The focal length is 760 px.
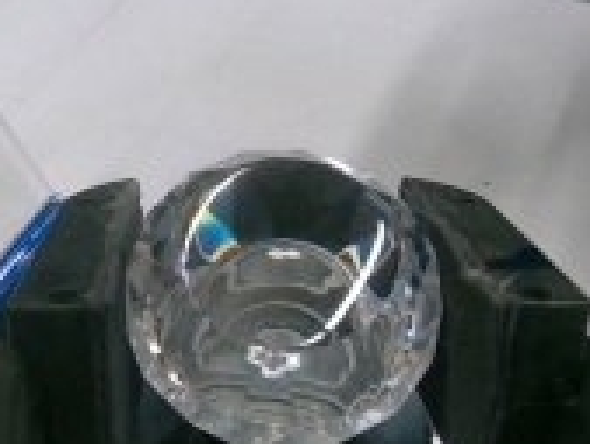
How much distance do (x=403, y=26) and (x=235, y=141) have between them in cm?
11.9

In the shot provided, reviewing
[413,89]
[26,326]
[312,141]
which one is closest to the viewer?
[26,326]

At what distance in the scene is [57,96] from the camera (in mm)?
357

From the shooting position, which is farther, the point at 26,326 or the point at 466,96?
the point at 466,96

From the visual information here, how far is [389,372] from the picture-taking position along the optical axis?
9.1cm

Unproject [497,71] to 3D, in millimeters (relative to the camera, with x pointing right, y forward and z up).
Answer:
(92, 365, 68)

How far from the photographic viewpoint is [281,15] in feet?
1.326

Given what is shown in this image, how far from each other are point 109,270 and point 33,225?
0.665 ft

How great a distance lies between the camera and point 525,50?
37.7 centimetres

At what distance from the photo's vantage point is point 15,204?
281mm

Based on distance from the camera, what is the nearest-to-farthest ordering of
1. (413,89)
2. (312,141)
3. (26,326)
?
(26,326), (312,141), (413,89)

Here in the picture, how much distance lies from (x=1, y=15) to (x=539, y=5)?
0.925ft

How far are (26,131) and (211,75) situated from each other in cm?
9.0

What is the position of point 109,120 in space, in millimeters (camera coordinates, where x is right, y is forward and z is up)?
(-84, 344, 46)

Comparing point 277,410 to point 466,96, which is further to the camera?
point 466,96

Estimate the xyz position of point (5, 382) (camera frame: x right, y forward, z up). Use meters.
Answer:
(-0.029, 0.072, -0.016)

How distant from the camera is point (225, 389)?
88 millimetres

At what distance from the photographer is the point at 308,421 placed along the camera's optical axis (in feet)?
0.286

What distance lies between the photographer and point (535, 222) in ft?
0.970

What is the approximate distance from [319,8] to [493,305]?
0.345 m

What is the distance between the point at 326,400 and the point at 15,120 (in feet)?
0.973

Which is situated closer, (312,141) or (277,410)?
(277,410)

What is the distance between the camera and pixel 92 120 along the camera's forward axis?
1.128 ft
